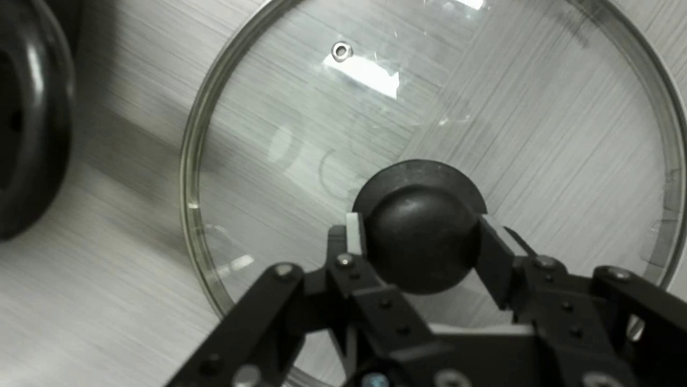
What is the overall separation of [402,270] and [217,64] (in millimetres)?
139

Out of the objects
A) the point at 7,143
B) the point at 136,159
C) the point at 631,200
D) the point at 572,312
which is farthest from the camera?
the point at 136,159

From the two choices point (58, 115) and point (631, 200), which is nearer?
point (58, 115)

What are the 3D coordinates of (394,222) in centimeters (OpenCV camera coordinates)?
(1.9, 1.1, 15.8)

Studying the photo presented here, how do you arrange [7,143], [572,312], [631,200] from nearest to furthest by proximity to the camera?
[572,312] < [7,143] < [631,200]

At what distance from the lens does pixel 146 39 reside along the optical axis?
211 millimetres

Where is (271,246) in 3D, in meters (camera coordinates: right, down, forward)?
(-0.043, 0.030, 0.229)

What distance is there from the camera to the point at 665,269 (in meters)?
0.201

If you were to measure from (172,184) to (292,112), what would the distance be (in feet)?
0.276

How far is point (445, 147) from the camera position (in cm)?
20.3

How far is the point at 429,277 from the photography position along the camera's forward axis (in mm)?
159

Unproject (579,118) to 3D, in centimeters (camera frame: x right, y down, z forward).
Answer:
(11.4, -3.7, 19.1)

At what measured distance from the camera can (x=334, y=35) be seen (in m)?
0.197

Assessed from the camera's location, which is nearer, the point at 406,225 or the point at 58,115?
the point at 58,115

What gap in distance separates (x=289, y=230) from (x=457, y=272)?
0.102m

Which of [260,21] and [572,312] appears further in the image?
[260,21]

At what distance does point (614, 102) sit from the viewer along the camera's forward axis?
187 millimetres

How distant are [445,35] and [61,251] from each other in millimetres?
262

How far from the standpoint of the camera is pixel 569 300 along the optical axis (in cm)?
10.0

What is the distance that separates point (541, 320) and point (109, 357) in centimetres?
27.9

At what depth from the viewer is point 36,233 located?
9.82 inches

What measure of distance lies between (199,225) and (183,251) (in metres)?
0.024

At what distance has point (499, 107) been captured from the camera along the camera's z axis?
0.639 ft
